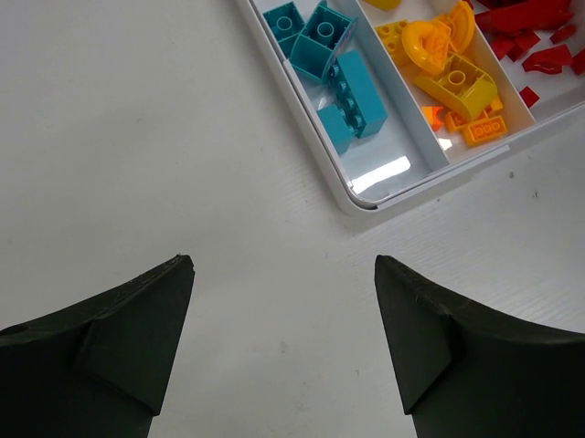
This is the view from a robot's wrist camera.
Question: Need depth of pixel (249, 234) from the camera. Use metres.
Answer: 0.309 metres

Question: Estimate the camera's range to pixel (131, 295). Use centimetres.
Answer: 10.0 centimetres

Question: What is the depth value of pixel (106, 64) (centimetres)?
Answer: 33.0 centimetres

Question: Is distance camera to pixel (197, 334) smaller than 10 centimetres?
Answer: No

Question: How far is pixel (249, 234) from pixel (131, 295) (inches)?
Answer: 8.3 inches

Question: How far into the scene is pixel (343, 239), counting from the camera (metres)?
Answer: 0.309 metres

